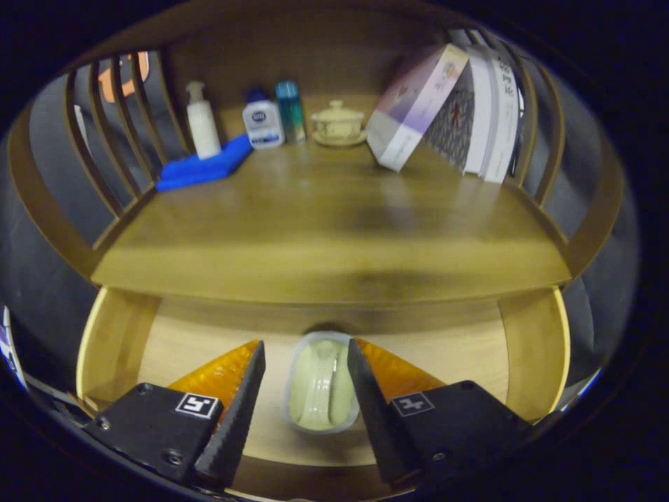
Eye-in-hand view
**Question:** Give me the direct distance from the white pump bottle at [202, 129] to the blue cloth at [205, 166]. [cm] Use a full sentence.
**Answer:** A string stretched from the white pump bottle at [202, 129] to the blue cloth at [205, 166] would measure 11 centimeters.

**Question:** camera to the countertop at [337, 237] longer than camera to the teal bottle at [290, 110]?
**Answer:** no

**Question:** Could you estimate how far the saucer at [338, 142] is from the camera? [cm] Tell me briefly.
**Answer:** The saucer at [338, 142] is at a depth of 30 centimeters.

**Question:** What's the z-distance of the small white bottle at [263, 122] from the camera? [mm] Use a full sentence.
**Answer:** The distance between the lens and the small white bottle at [263, 122] is 293 millimeters.

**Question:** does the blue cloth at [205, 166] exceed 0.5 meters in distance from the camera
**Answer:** no

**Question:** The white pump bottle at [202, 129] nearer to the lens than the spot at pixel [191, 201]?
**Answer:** no

